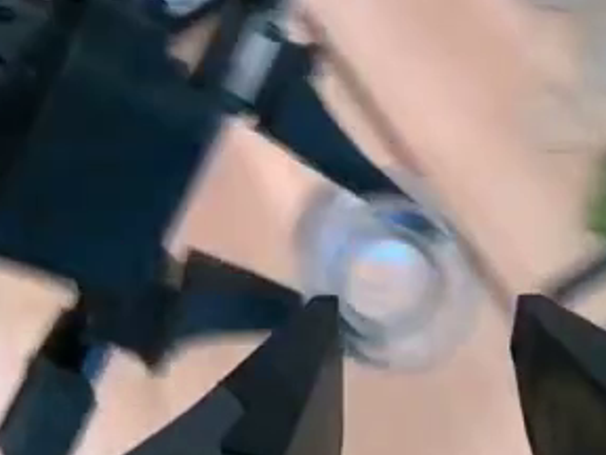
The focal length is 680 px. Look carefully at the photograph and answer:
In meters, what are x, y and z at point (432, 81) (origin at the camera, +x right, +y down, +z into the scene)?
(0.092, -0.103, 0.474)

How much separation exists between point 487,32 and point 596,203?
158 millimetres

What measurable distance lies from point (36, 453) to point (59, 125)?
0.326ft

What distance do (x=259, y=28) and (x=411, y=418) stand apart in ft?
1.03

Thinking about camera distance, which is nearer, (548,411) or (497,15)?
(548,411)

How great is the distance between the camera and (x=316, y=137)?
0.655 feet

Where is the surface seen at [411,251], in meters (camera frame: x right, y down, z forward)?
(0.033, 0.007, 0.204)

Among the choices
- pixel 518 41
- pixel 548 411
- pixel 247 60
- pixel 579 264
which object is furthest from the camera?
pixel 518 41

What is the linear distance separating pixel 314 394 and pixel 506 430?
0.38 meters

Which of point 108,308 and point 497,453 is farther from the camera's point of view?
point 497,453

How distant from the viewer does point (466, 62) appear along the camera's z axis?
1.542 ft

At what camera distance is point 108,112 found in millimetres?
141

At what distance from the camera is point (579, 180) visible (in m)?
0.41

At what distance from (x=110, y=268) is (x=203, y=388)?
343 mm

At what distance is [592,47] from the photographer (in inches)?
17.23

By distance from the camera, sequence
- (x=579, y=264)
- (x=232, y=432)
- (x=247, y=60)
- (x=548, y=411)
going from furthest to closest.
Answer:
(x=579, y=264)
(x=247, y=60)
(x=548, y=411)
(x=232, y=432)

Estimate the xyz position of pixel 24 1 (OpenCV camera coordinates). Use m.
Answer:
(-0.065, -0.053, 0.163)

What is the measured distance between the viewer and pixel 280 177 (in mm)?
534

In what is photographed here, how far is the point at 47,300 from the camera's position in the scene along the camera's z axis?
1.839 feet

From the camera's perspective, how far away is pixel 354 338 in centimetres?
20.6

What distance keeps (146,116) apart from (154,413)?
390mm

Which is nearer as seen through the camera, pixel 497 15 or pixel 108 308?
pixel 108 308

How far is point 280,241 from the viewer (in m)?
0.51
